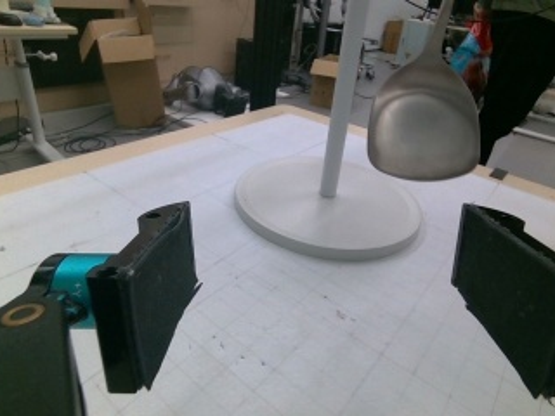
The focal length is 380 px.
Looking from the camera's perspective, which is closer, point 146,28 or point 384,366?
point 384,366

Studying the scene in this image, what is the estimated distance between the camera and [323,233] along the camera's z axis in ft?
1.182

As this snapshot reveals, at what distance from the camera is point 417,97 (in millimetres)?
243

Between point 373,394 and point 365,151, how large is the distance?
416mm

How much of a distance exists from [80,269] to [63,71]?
106.88 inches

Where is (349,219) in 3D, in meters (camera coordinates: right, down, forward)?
(0.074, 0.012, 0.386)

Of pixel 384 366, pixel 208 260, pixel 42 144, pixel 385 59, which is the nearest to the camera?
pixel 384 366

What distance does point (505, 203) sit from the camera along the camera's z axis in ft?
1.562

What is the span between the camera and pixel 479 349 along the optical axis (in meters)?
0.268

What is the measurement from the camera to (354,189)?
442 millimetres

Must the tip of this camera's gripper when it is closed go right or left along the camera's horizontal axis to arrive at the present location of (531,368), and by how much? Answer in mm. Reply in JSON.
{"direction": "right", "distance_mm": 37}

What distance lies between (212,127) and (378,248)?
1.243 ft

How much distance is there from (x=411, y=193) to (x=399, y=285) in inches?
7.45

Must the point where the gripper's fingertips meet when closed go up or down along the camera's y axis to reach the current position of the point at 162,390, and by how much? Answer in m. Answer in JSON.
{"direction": "down", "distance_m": 0.101}

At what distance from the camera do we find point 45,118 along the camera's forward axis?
231.2 cm

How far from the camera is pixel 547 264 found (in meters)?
0.070

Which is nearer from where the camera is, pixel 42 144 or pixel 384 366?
pixel 384 366

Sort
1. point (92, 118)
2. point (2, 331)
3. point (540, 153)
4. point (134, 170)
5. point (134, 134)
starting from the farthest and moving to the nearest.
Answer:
1. point (540, 153)
2. point (92, 118)
3. point (134, 134)
4. point (134, 170)
5. point (2, 331)

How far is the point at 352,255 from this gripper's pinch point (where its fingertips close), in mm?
239

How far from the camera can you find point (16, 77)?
67.47 inches

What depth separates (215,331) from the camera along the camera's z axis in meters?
0.264

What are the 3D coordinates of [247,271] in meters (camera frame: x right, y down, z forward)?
(-0.026, 0.054, 0.322)

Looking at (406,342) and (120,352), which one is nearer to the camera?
(120,352)

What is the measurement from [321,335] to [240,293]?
0.236 feet

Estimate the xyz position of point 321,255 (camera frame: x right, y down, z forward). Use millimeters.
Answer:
(41, 44, 343)

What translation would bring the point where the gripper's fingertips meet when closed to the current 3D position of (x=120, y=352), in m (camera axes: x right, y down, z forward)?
(-0.041, 0.019, -0.044)

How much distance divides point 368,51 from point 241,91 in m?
2.984
